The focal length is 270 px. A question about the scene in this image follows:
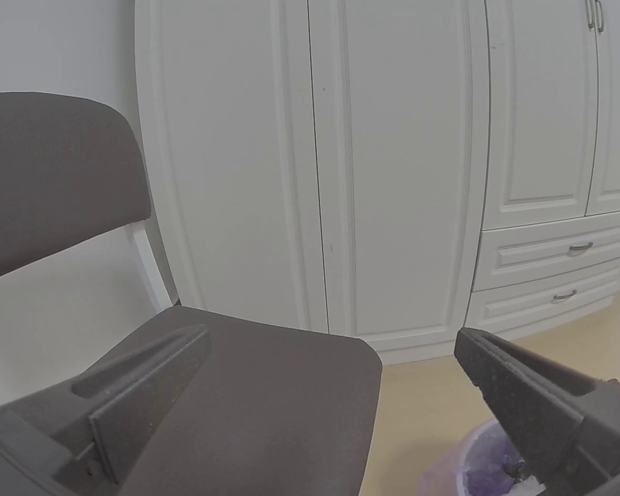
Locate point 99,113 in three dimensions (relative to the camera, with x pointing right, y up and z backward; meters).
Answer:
(-0.312, 0.180, -0.308)

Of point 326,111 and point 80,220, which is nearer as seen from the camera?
point 80,220

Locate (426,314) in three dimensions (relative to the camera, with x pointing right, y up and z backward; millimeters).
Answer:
(322, -194, -725)

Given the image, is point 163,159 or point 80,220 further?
point 163,159

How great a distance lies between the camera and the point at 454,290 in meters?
0.69

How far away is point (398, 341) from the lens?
77.1 cm

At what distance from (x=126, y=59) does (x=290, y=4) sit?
617 millimetres

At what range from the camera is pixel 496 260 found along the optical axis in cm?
64.0

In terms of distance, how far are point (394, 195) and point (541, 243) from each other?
47.5 centimetres

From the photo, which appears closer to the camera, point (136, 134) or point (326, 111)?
point (326, 111)

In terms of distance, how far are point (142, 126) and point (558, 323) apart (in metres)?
1.43

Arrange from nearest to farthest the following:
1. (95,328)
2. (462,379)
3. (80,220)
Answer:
(80,220) < (95,328) < (462,379)

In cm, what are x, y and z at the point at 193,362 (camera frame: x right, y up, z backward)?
(-4.3, -4.3, -9.6)

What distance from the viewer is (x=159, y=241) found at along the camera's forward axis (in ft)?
2.31

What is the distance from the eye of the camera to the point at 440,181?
55.8 centimetres

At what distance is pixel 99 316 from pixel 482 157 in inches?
41.54

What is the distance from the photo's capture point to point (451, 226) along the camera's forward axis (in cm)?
60.6

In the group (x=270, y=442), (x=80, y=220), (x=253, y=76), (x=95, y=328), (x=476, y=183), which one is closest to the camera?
(x=270, y=442)

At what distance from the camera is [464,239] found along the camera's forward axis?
62.0 cm

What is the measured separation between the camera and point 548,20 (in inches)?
14.12

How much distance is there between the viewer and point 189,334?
0.10 meters

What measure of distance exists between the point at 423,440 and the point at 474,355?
2.350 ft

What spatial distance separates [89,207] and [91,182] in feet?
0.12
